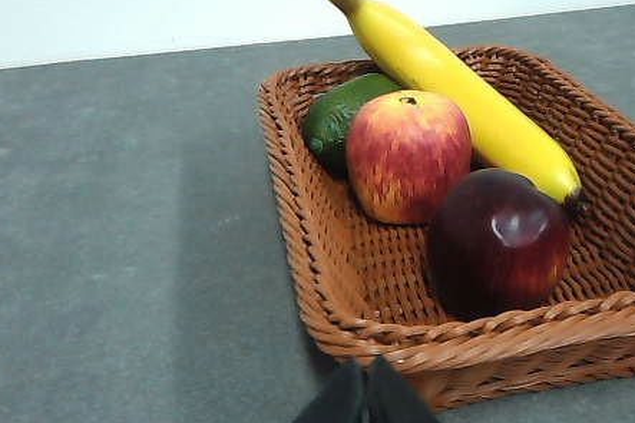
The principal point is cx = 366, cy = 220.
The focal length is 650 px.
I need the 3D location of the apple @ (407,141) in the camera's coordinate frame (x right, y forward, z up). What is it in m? (0.021, 0.332, 0.040)
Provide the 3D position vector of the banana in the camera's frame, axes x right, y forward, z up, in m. (0.026, 0.411, 0.105)
